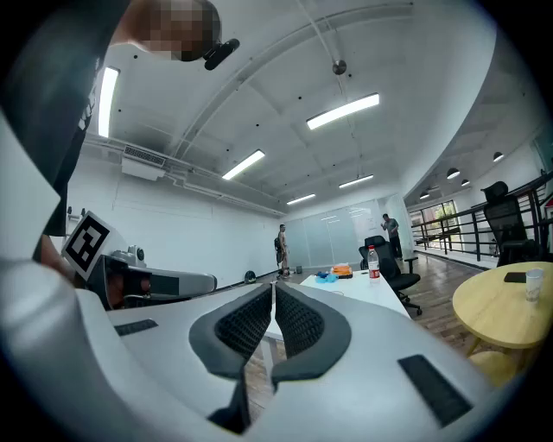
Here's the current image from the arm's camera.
[request] What is the distance between the camera and the spot at [159, 192]?
[reply] 8.9 feet.
[request] What is the distance between the camera and the spot at [359, 129]?
[reply] 9.1 feet.
[request] What is the distance between the camera and the spot at [210, 183]?
[reply] 11.9 feet.
